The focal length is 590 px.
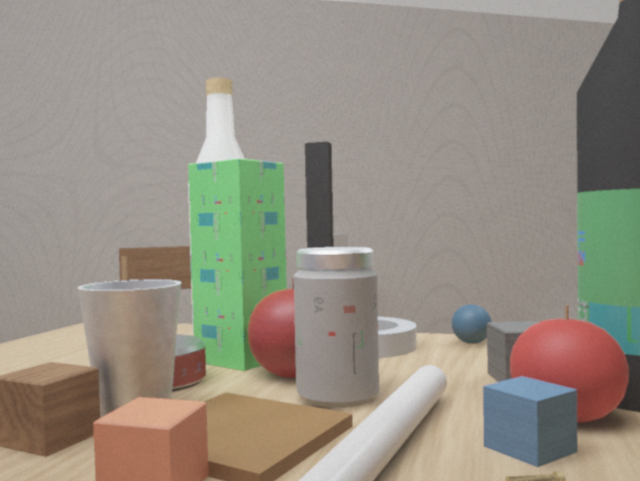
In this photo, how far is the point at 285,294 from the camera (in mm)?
510

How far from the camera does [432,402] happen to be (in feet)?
1.334

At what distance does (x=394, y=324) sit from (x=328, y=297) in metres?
0.248

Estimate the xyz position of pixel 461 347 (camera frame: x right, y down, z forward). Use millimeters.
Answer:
(150, 114, 634)

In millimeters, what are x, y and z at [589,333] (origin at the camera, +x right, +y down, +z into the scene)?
(173, 60, 386)

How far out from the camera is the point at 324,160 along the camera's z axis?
2150 mm

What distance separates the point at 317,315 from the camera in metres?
0.430

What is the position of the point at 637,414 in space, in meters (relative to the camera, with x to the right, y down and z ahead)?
(0.219, 0.120, 0.416)

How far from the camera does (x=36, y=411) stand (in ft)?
1.136

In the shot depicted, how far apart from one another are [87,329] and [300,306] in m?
0.152

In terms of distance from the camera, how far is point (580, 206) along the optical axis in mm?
457

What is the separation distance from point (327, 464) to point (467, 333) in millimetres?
395

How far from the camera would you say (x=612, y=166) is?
42.4 centimetres

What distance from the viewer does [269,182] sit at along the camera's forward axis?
1.884ft

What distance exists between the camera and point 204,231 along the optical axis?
565 mm

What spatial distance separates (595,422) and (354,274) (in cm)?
18.8

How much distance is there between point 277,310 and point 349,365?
92mm
